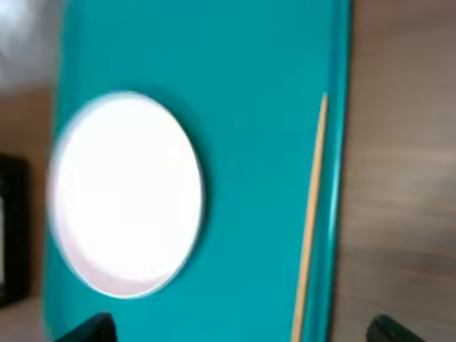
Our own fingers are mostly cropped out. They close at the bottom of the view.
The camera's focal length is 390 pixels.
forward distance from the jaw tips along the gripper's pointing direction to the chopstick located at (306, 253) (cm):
17.5
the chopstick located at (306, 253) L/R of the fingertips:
right
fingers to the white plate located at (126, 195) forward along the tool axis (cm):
26.6
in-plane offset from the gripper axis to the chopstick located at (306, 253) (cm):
4.9 to the right; 9.3 down
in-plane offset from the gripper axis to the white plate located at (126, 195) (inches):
4.4 to the left; 3.4 down
